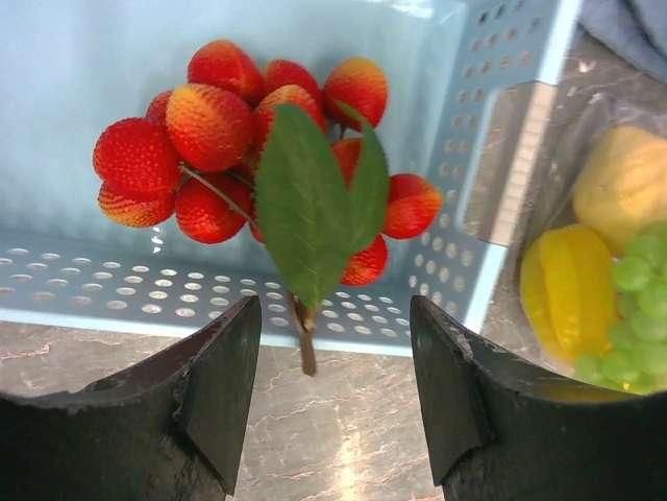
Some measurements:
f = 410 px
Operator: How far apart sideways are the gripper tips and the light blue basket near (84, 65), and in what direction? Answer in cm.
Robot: Close to 13.1cm left.
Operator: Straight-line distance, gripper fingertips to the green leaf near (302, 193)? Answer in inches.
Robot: 1.7in.
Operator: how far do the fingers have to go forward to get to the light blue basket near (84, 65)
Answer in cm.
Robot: 13.1cm in the pointing direction.
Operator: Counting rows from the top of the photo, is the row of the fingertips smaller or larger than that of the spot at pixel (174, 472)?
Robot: The row number is smaller for the fingertips.
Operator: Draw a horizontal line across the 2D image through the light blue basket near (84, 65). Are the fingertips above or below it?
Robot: In the 2D image, the fingertips are below the light blue basket near (84, 65).
